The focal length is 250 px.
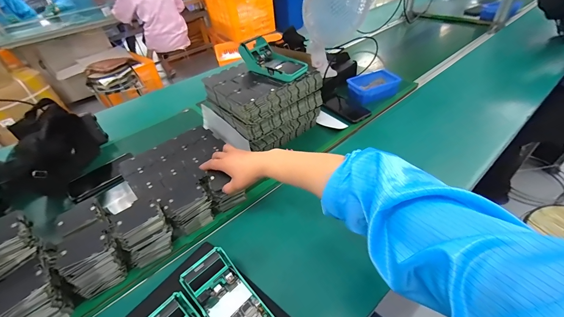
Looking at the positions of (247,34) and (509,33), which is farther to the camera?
(247,34)

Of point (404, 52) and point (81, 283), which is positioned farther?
point (404, 52)

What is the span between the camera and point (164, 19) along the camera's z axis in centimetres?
203.3

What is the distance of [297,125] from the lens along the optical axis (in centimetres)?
68.3

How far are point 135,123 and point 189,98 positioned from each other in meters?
0.316

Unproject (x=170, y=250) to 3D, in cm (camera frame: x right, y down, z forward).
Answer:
(-21.3, 17.5, 48.4)

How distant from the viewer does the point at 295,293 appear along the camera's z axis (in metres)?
0.528

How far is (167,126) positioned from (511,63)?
1.260 meters

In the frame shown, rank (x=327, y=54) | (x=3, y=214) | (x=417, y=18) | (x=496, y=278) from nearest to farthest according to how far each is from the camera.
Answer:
(x=496, y=278) < (x=3, y=214) < (x=327, y=54) < (x=417, y=18)

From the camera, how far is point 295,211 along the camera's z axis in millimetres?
581

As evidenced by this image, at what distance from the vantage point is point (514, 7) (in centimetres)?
110.4

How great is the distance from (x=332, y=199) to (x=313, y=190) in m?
0.051

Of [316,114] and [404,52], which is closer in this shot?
[316,114]

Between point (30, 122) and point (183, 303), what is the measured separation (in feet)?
2.038

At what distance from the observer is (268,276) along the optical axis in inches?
20.94

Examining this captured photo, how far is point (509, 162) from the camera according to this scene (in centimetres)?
121.6

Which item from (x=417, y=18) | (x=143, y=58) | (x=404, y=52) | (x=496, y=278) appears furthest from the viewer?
(x=143, y=58)

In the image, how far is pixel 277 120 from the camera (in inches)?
24.08

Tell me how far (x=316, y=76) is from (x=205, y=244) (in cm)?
45.5

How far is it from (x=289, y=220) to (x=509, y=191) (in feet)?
4.337

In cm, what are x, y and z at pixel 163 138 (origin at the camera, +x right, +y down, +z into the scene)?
(-39.9, -6.7, 85.4)

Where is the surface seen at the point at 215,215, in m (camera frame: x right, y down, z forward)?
(-0.139, 0.120, 0.534)

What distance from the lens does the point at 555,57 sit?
0.943 m
